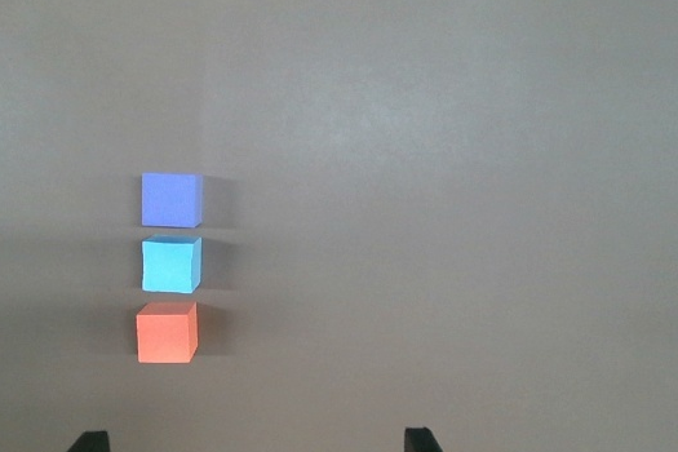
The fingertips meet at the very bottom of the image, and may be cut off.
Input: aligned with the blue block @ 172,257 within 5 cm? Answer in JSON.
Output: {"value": false}
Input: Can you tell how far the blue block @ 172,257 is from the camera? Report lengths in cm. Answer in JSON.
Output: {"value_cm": 58.5}
